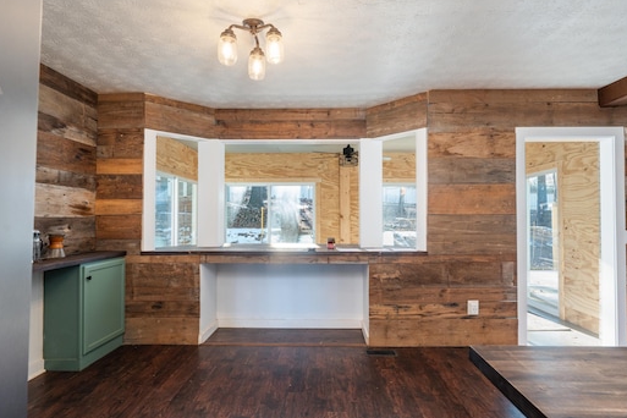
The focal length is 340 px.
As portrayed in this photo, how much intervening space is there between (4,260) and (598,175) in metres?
4.51

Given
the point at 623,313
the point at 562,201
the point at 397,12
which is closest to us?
the point at 397,12

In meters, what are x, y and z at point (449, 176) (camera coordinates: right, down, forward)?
(1.24, -0.30, 3.08)

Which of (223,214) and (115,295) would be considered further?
(223,214)

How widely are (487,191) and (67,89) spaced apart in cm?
376

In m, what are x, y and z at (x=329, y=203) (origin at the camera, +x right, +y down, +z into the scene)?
(0.29, -0.10, 6.00)

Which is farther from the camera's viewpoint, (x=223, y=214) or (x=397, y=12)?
(x=223, y=214)

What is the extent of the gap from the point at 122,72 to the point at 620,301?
4698 mm

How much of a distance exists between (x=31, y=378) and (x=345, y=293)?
2737mm

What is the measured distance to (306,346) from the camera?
10.4 feet

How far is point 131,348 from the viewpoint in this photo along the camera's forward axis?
313cm

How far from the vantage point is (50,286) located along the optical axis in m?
2.64

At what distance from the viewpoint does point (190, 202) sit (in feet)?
18.7

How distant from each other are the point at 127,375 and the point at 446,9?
10.8 ft

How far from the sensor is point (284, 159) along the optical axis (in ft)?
19.8

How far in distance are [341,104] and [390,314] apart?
2082mm

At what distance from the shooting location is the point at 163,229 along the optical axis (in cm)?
494

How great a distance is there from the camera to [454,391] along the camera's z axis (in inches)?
92.8

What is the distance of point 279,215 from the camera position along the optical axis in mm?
6169

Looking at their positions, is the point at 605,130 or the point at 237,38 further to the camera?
the point at 605,130

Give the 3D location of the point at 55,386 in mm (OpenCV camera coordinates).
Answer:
(-1835, 1267, 2439)

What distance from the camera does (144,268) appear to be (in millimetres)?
3235

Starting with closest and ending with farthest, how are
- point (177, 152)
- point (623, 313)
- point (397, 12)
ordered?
point (397, 12), point (623, 313), point (177, 152)
